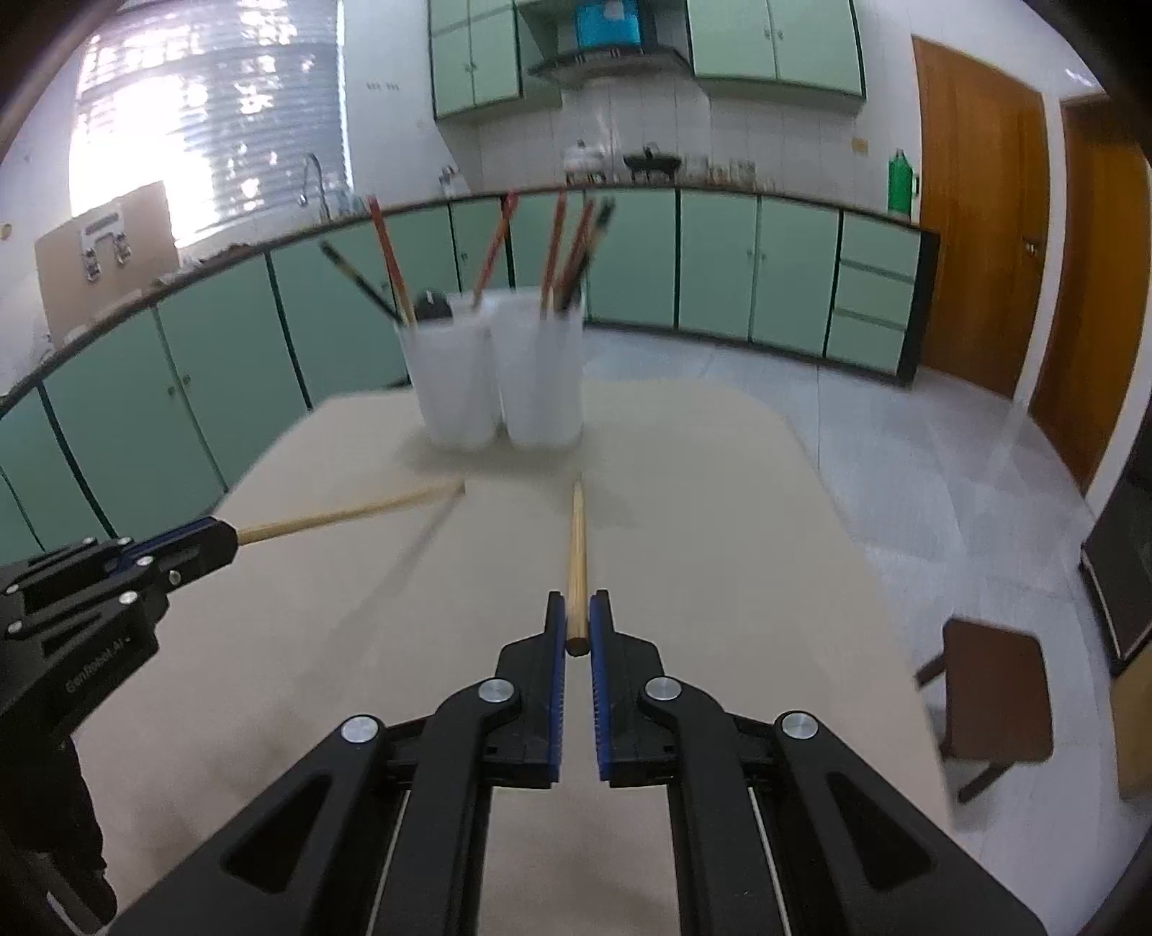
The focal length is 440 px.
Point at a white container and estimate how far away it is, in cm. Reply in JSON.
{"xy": [538, 352], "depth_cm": 31.5}
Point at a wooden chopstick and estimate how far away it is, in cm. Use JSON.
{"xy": [405, 304], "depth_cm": 29.0}
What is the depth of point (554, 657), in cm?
9.2
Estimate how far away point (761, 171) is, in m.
1.73
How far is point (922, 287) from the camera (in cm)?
129.7
